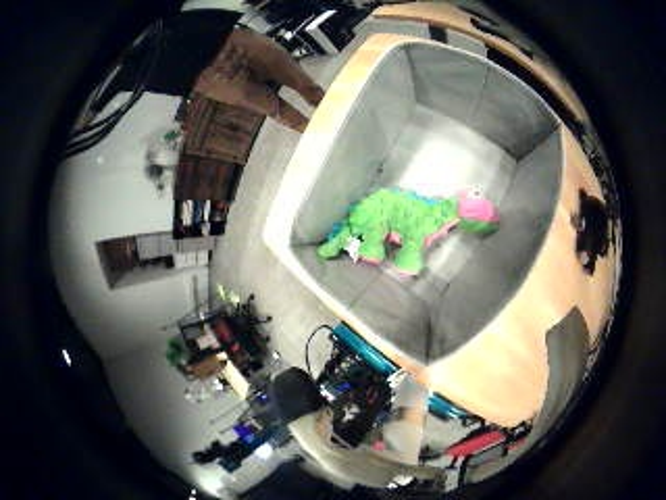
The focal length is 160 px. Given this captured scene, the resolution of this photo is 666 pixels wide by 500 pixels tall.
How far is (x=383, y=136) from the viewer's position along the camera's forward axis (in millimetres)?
206

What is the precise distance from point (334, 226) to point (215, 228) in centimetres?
267.2

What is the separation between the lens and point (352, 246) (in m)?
0.261

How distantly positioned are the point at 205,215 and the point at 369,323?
2.548 meters

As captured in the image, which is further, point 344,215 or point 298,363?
point 298,363

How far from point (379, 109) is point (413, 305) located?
11.49 inches

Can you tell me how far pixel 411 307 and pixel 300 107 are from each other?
73.33 inches

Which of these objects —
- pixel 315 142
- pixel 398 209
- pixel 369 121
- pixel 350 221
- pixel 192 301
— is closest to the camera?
pixel 369 121

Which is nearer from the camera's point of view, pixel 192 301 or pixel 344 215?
pixel 344 215

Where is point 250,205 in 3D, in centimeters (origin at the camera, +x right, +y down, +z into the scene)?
(-100.3, -51.8, 181.2)

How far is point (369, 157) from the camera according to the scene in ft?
0.713

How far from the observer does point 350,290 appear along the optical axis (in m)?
0.197

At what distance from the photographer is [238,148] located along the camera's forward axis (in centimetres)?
157.1

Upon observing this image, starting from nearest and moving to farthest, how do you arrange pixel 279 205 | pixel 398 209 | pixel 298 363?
pixel 398 209 → pixel 279 205 → pixel 298 363

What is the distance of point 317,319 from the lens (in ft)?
4.856

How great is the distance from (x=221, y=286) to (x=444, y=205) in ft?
11.264

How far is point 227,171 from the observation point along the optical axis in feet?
5.602

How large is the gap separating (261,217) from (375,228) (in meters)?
1.761

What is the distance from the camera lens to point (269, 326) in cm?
193.1

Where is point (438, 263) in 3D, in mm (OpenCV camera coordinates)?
(188, 30, 241)

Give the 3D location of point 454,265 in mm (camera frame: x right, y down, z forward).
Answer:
(214, 33, 226)

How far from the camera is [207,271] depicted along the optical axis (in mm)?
2704

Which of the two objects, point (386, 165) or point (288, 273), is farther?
point (288, 273)
